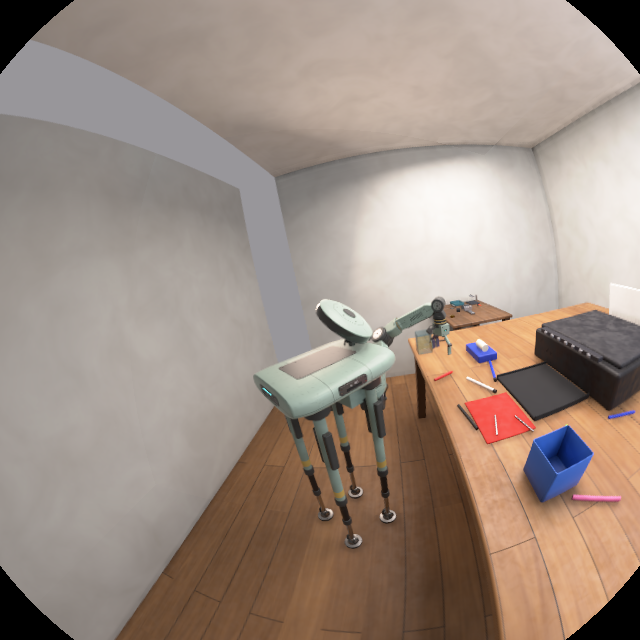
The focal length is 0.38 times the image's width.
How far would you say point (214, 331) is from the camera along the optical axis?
191.3 centimetres

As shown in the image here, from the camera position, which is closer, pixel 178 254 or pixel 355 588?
pixel 355 588

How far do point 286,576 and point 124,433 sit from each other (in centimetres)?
114.8

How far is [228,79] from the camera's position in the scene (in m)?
0.810

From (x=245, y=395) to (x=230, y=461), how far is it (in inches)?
26.21

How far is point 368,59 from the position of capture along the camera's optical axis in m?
0.804

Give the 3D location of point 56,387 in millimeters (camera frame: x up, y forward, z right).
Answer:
(-301, 589, -1173)

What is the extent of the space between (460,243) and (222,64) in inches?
104.73

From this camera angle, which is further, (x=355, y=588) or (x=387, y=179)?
(x=387, y=179)

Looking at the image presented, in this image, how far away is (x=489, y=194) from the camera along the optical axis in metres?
2.064

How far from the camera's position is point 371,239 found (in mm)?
2488

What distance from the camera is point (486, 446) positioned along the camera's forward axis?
619mm

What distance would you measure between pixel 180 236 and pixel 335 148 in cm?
171.1

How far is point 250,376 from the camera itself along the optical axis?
234.8 cm

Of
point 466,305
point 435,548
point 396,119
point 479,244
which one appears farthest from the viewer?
point 479,244

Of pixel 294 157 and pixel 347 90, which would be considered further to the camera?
pixel 294 157

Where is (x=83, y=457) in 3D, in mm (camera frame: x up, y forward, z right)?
(-645, 614, -1110)

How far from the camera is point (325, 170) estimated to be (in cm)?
238.5

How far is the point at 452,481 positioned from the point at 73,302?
237.2 cm

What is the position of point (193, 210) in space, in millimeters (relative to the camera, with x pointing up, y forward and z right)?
(948, 1763, -1096)

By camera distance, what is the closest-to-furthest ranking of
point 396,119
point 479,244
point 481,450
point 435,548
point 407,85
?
point 481,450, point 435,548, point 407,85, point 396,119, point 479,244

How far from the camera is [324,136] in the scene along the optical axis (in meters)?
1.764

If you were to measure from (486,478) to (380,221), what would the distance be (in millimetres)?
2466
